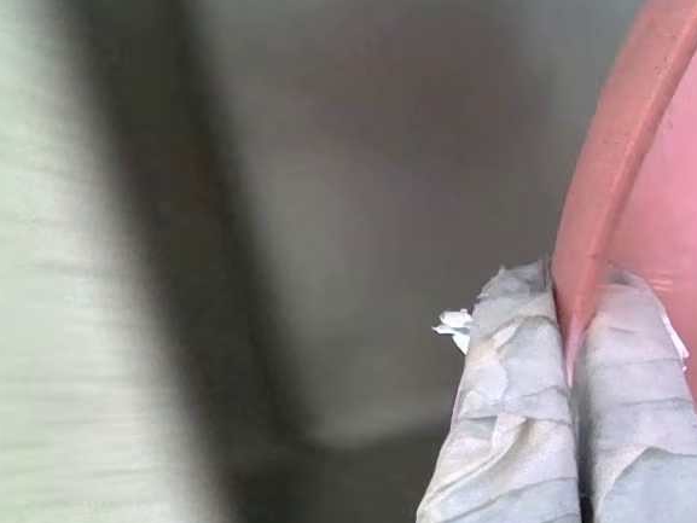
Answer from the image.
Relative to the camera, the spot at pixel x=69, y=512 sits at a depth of 20.1 centimeters.
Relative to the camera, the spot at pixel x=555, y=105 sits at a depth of 42.0 centimeters.
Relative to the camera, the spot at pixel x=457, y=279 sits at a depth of 43.6 centimeters.
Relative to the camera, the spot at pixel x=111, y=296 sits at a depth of 19.8 centimeters.
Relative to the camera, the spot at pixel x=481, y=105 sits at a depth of 41.9 centimeters.
